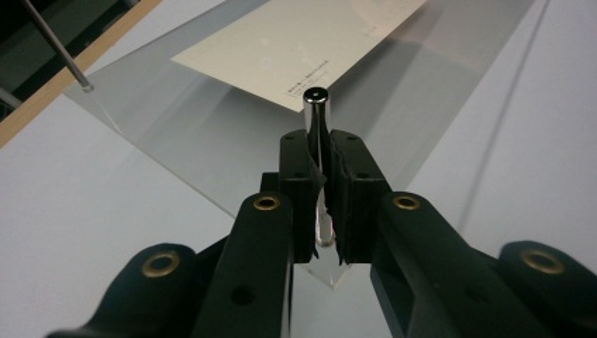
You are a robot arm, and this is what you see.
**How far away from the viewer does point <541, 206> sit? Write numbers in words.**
sixteen centimetres

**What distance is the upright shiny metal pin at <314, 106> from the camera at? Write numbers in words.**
ten centimetres

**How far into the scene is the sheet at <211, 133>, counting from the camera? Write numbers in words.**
twenty-five centimetres

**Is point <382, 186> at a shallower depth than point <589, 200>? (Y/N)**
Y

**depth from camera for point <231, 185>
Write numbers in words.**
twenty-two centimetres

